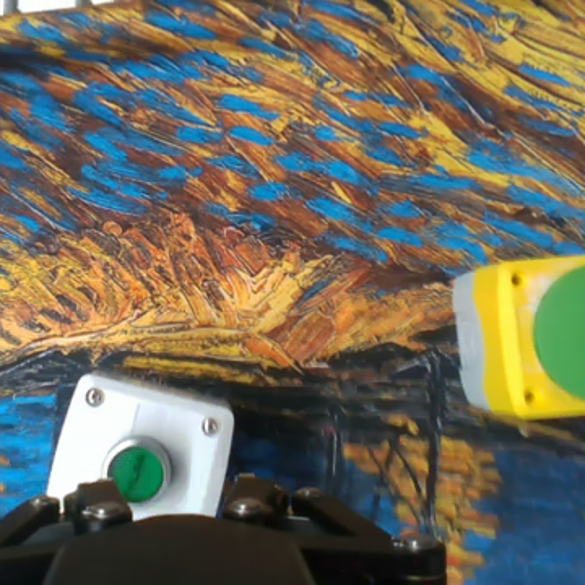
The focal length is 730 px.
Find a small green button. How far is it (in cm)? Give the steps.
Pixel: (137, 468)
Edge pixels: (122, 450), (155, 495)
Size in the image = sqrt((155 - 122)**2 + (495 - 450)**2) = 56 px
True size ~ 2.3 cm
Distance from the camera = focal length * true size / size in the image = 730 * 2.3 / 56 = 30.0 cm
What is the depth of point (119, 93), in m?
0.40
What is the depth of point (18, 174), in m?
0.40
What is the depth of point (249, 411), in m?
0.39
